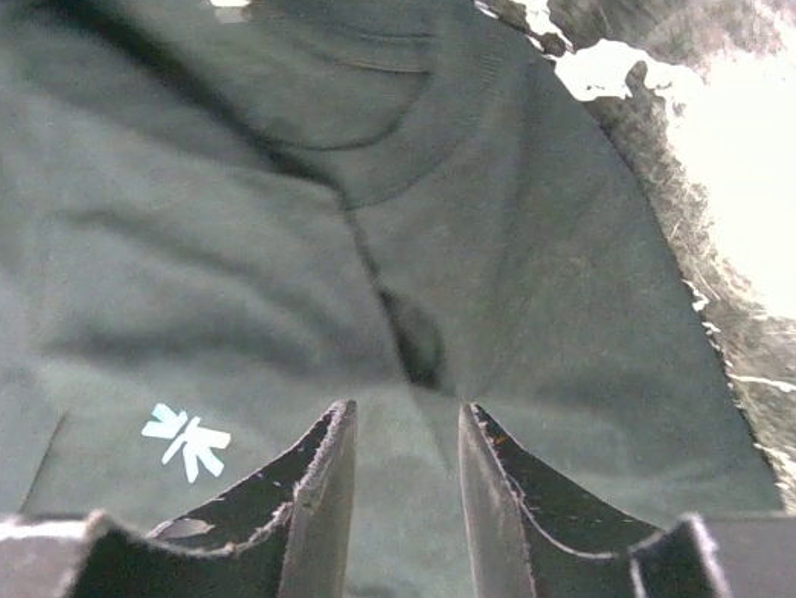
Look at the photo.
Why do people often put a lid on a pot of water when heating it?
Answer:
A lid traps heat and steam, so the water boils sooner.
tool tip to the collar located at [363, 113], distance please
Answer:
11.1 cm.
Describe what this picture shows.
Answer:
A close-up from above of a dark, wrinkled shirt with a small pale logo, lying on a patchy light and dark surface with two gripper fingers at the bottom of the view.
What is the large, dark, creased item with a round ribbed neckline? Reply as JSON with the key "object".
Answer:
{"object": "shirt"}
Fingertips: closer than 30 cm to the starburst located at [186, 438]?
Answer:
Yep.
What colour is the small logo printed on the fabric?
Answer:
The logo is a very pale blue, almost white.
